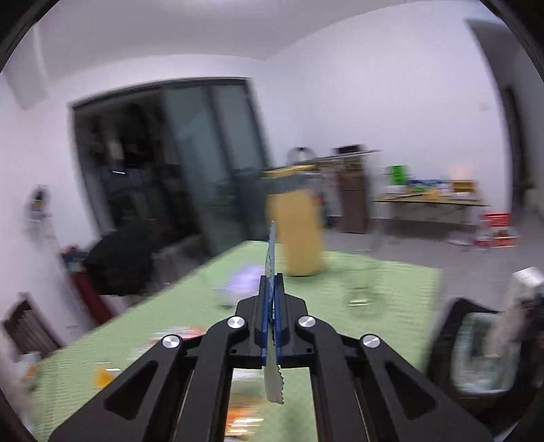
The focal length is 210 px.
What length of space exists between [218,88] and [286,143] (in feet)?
4.10

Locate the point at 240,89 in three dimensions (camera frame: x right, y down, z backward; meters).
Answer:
(-0.388, -1.863, -2.317)

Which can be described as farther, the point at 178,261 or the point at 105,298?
the point at 178,261

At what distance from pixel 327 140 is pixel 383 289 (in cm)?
241.3

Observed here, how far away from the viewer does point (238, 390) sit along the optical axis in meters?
0.28

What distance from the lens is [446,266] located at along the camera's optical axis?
1259 millimetres

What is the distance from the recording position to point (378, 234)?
7.070 feet

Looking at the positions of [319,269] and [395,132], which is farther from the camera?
[395,132]

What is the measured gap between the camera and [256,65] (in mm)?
2342

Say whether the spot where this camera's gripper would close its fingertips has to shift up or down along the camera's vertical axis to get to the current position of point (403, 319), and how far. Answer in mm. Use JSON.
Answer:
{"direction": "down", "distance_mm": 143}

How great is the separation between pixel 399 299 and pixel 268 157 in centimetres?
260.0

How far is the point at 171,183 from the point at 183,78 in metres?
1.74

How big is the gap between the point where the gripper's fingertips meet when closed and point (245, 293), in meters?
0.38

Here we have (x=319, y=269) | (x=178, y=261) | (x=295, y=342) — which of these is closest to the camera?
(x=295, y=342)

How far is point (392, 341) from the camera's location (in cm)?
28.8

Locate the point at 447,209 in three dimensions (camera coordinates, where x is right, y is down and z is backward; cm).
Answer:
(187.6, -20.9, -160.1)

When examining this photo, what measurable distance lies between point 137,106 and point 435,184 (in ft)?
11.97

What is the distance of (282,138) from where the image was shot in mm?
2795

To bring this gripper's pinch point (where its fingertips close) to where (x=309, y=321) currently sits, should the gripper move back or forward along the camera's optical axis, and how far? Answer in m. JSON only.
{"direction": "back", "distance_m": 0.052}

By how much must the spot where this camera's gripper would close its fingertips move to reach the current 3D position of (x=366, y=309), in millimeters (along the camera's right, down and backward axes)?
(206, 136, -257)

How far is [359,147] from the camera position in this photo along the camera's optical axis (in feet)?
6.77

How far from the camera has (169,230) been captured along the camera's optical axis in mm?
3453

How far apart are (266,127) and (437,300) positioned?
2.76 meters

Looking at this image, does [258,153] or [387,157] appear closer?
[387,157]

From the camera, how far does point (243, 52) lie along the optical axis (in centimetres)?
207.3

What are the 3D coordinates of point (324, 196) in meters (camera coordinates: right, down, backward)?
(0.726, -0.440, -2.698)

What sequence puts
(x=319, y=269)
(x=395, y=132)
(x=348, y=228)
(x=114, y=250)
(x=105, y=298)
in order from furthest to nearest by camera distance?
(x=348, y=228) → (x=395, y=132) → (x=105, y=298) → (x=114, y=250) → (x=319, y=269)
